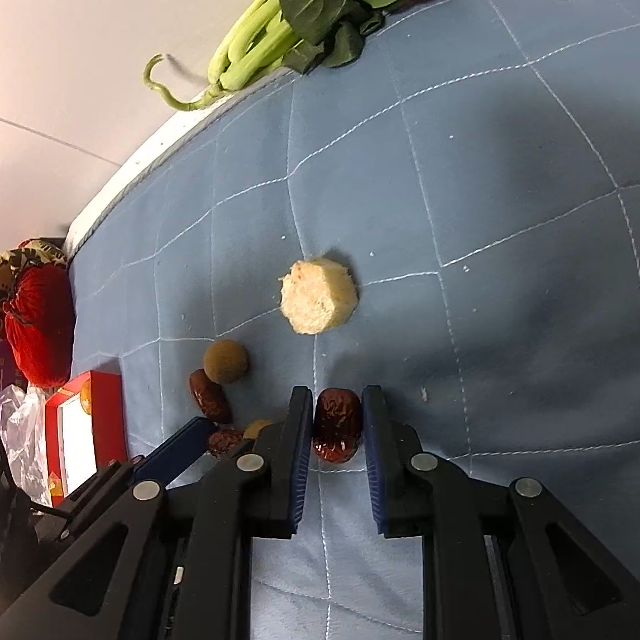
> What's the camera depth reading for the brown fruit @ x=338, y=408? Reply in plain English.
I'd estimate 117 millimetres.
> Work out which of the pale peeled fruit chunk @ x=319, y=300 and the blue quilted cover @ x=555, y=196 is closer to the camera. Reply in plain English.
That's the blue quilted cover.
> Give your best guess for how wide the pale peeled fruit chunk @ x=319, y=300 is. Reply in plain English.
It's about 30 millimetres across.
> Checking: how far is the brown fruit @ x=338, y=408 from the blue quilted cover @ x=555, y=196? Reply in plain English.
Approximately 104 millimetres.
